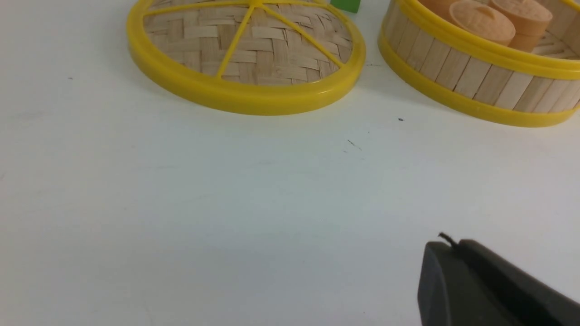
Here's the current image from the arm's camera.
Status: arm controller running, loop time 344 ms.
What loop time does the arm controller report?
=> The reported loop time is 344 ms.
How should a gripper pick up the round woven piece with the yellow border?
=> Grip it by its sturdy yellow rim rather than pressing on the woven middle.
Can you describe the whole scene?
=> A mostly empty whitish surface fills the view, with a few small dark marks on it. At the top are a round woven piece with yellow bars and rim, a bit of something green behind it, and a yellow-edged container with tan-brown items inside. A dark gripper tip reaches in from the lower right.
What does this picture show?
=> It shows a pale tabletop with a round woven piece rimmed in yellow and a yellow-edged round container holding brownish items.
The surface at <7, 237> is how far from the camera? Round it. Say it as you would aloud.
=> nine inches
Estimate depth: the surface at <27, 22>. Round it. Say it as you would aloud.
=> fifteen inches
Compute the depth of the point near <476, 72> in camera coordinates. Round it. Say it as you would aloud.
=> fourteen inches
